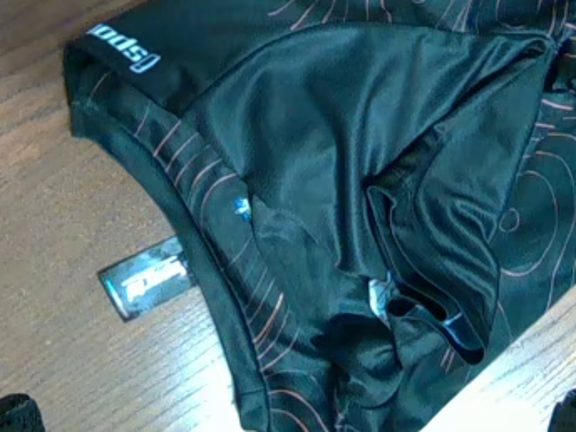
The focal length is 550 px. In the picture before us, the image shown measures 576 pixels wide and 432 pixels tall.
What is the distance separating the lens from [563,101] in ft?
1.079

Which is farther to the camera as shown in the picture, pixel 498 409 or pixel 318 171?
pixel 498 409

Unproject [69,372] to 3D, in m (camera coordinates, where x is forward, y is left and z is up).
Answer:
(0.289, 0.116, -0.084)

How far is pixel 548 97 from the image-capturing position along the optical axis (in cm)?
32.7

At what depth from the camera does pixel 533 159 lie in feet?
1.068

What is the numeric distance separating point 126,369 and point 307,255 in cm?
11.6

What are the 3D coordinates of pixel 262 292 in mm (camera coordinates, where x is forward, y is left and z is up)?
(300, 14, -42)

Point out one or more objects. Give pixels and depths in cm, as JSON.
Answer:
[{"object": "small white logo", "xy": [121, 42], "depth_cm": 27.9}, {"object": "small grey tag", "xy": [144, 282], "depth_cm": 29.5}]

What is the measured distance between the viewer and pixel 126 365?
0.294 m

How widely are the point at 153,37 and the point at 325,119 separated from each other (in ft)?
0.328

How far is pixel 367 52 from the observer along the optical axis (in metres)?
0.301

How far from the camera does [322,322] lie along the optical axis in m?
0.310

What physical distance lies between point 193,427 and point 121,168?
14.8 cm

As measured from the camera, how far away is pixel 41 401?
0.942ft

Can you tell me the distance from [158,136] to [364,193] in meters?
0.114

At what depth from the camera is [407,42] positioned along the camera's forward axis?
1.003 feet

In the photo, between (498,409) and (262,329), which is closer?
(262,329)
